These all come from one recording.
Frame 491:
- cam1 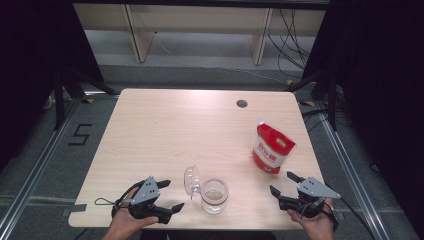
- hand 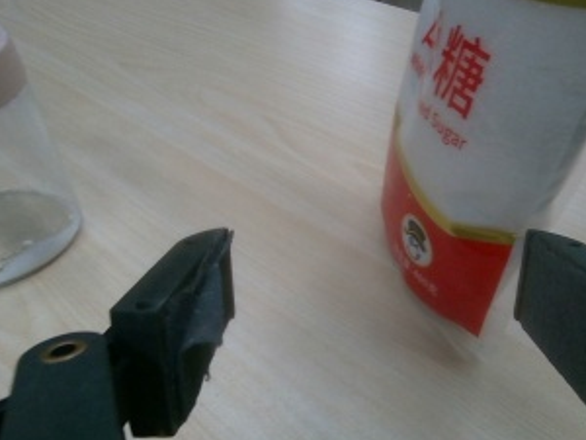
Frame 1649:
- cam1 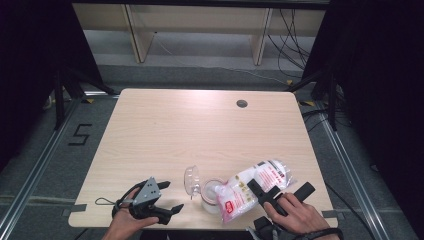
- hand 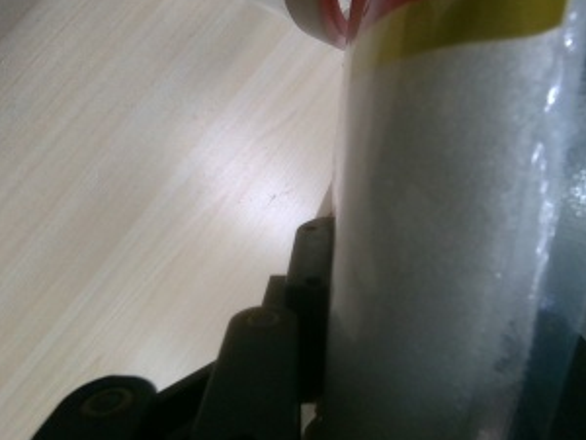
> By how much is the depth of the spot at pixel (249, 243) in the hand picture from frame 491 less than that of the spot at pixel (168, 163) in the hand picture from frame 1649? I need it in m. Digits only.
0.040
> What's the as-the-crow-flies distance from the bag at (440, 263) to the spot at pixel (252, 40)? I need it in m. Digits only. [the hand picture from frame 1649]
0.233
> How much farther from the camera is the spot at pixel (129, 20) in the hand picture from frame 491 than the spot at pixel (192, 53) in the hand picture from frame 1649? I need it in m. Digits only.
0.248
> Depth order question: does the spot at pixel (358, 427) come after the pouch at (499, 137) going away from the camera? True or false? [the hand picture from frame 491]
True
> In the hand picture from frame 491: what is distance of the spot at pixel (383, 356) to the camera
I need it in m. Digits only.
0.175
